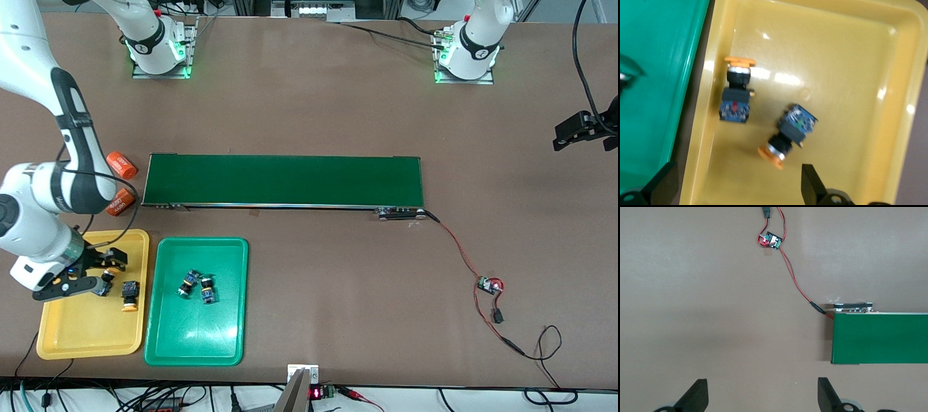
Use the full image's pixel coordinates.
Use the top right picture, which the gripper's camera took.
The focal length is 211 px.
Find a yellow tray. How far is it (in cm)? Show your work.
Pixel: (884, 59)
Edge pixels: (698, 90), (911, 128)
Size in the image = √((911 - 698)² + (128 - 90)²) = 216 px
Actual size ≈ 26.7 cm
Depth = focal length · actual size / size in the image = 211 · 26.7 / 216 = 26.1 cm
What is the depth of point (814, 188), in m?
0.116
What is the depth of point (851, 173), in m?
0.289
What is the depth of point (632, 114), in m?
0.275
